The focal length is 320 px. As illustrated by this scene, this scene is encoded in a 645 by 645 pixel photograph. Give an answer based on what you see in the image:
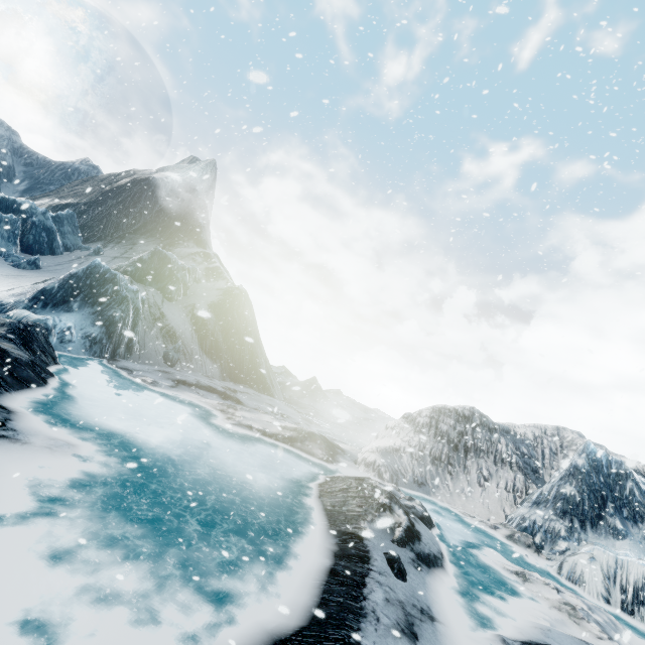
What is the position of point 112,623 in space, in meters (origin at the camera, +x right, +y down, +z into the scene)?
(-2.42, 3.46, 3.71)

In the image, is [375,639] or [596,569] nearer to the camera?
[375,639]

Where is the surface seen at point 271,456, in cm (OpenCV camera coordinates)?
(-209, 549, 1325)

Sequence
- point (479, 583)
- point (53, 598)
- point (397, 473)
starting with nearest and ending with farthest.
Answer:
point (53, 598)
point (479, 583)
point (397, 473)

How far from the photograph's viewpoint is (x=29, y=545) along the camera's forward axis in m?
4.32

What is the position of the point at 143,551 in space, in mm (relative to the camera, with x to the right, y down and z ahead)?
(-2817, 3610, 5078)

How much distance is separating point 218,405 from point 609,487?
1990 cm

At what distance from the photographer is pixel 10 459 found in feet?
19.2

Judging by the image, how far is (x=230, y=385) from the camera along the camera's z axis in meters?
28.7

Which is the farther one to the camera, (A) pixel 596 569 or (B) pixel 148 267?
(B) pixel 148 267

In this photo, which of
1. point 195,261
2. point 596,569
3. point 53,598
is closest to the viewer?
point 53,598

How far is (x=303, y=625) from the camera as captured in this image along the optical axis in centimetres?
435

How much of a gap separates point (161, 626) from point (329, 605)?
2.32 meters

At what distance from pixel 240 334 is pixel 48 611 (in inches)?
1247

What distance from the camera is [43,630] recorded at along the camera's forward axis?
3.34 metres

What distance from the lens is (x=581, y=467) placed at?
52.0 feet

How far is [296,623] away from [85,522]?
367 cm

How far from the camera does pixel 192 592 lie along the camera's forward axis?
4.60 m

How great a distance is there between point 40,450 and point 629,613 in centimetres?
1589

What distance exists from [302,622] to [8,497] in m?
4.79

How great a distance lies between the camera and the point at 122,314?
22672mm

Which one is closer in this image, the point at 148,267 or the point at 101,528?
the point at 101,528

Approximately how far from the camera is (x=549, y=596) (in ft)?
27.3
